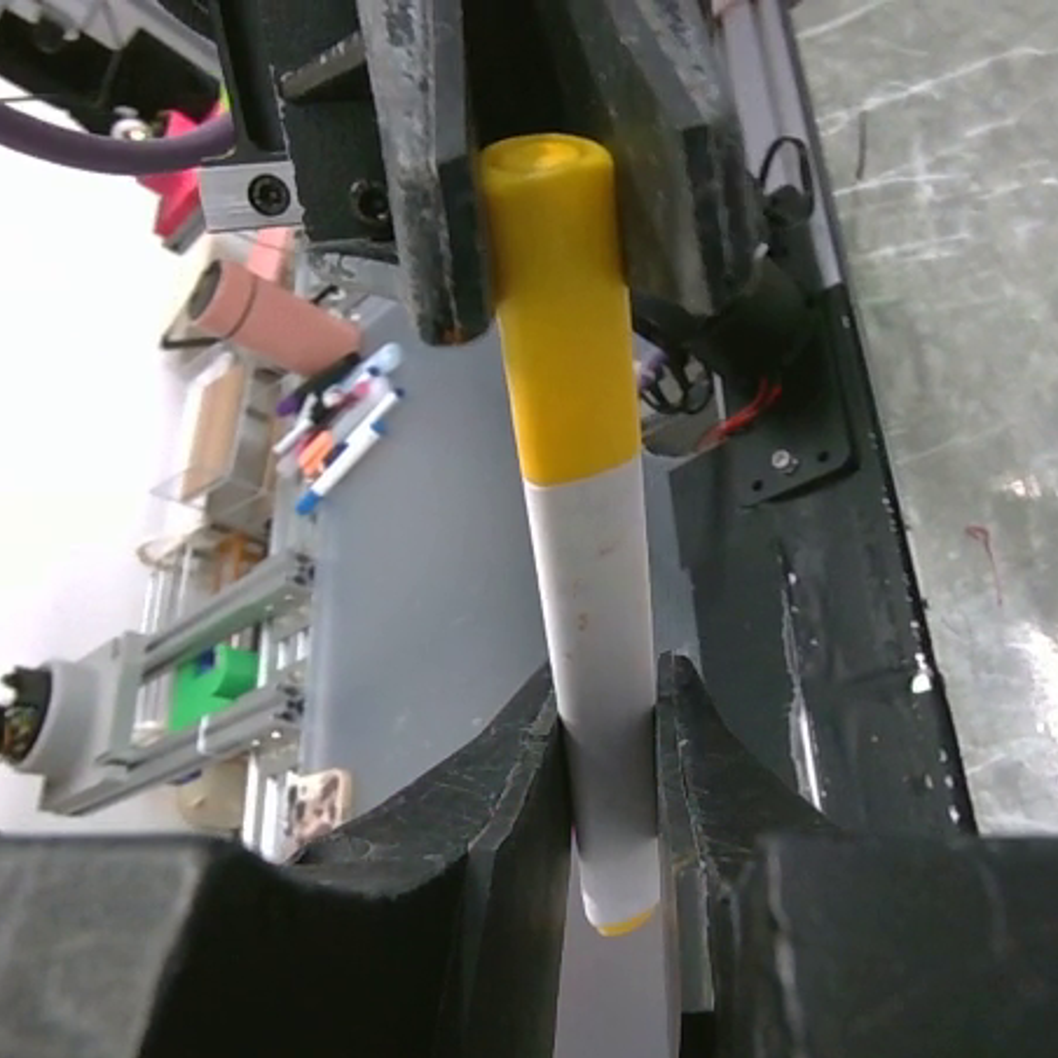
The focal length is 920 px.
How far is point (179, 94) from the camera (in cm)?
117.4
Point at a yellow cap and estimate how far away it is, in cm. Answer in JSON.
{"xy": [546, 186], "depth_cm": 8.0}
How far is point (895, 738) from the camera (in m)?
0.411
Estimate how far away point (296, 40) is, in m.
0.123
